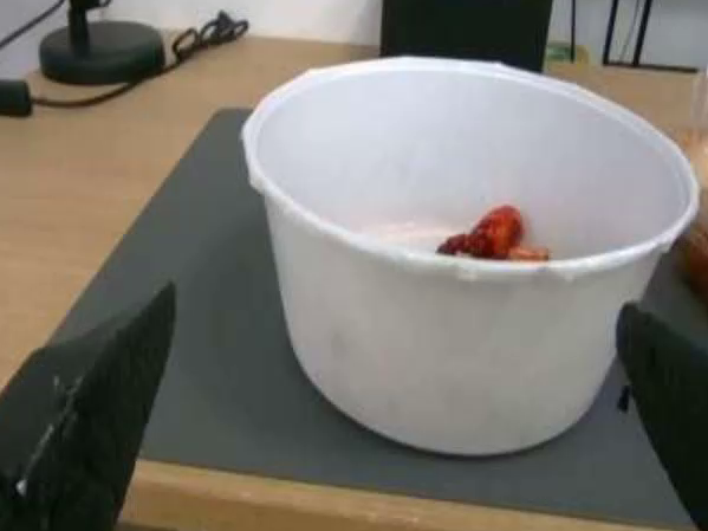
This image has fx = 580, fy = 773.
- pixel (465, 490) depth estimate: 28 cm
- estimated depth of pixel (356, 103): 41 cm
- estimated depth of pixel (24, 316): 36 cm
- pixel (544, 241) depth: 38 cm
